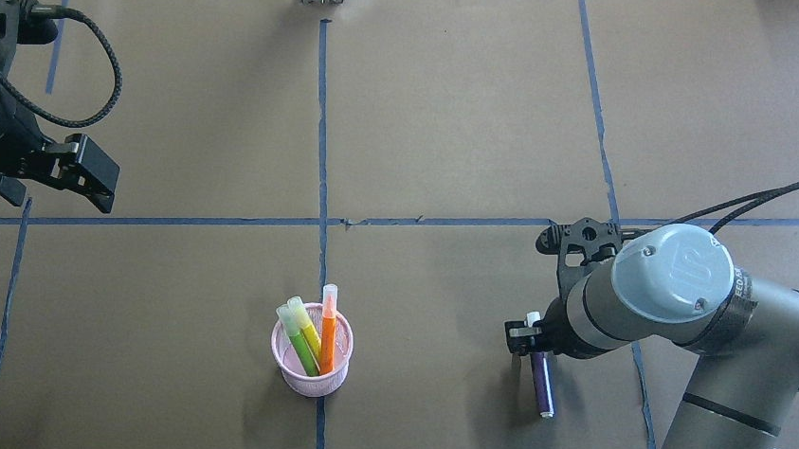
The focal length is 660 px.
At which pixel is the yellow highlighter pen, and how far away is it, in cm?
(303, 317), 75.0 cm
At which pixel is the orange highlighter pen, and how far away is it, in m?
(328, 312), 0.741 m
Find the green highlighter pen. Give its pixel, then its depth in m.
(285, 315), 0.736 m
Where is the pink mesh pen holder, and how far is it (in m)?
(314, 311), 0.758 m
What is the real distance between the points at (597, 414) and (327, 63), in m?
0.621
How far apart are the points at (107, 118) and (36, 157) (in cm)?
45.1
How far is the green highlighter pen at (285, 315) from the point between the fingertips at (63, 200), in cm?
25.5
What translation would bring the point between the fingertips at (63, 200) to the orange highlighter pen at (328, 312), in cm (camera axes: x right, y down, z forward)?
25.3, 11.0, 10.2
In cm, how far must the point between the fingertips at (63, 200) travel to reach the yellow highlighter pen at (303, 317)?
27.7
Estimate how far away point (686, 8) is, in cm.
103.3
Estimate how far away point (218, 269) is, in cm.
87.2
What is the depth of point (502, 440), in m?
0.793
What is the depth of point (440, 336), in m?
0.842
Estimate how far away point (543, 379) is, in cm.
81.2
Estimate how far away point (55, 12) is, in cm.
50.4
